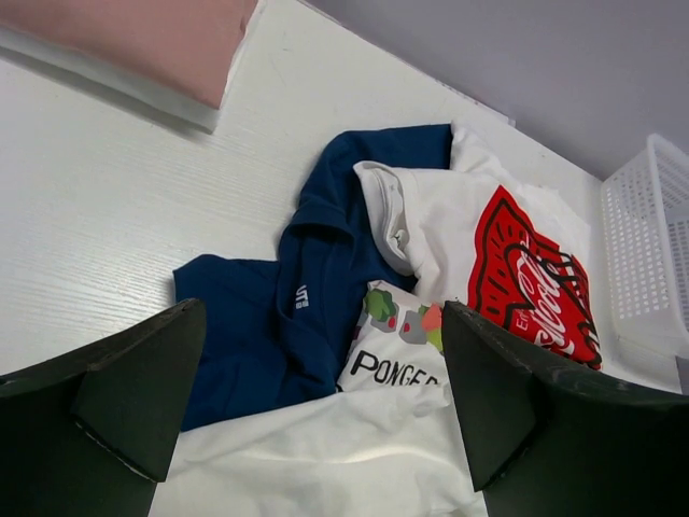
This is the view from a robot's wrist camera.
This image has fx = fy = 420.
**Is the spot at (440, 135) located more distant from the camera compared to the spot at (118, 445)? Answer yes or no.**
yes

**how far is the spot at (580, 200) from the spot at (280, 172) in real life
Answer in millimetres.**
538 mm

**Range to the spot at (392, 411)? Answer in millimetres.**
349 mm

**So how far away from us is the spot at (38, 130) in this picture? Answer in millimetres.**
338 mm

**Ranking the spot at (579, 471) and the spot at (280, 172) by distance from the camera, which comes out farther?**
the spot at (280, 172)

